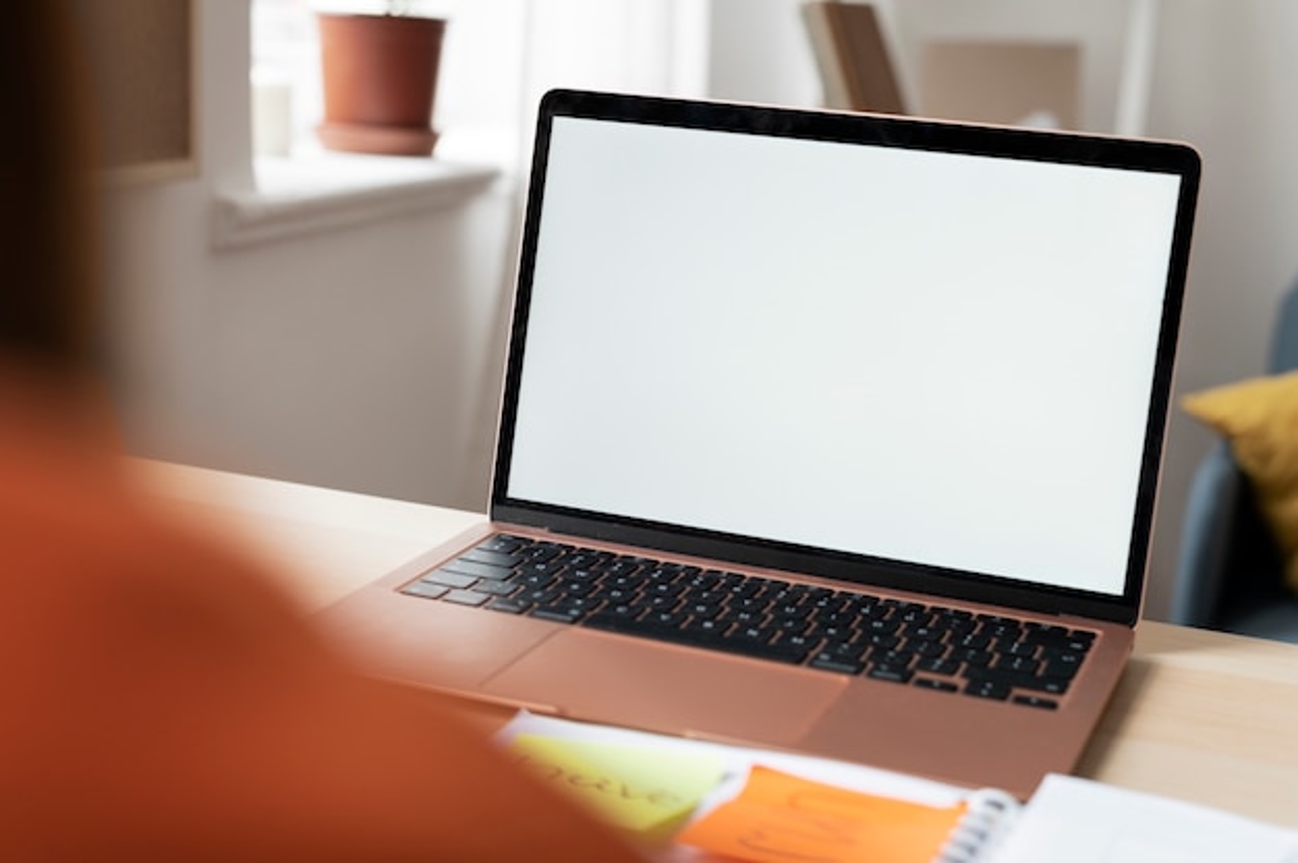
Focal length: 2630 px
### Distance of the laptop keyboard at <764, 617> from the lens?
Approx. 42.7 inches

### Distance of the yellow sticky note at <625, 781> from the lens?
Approx. 36.4 inches

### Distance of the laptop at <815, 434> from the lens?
Approx. 45.8 inches

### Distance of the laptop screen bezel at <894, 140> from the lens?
Approx. 45.6 inches

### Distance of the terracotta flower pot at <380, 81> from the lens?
Approx. 94.2 inches

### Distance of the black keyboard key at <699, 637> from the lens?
Approx. 41.6 inches

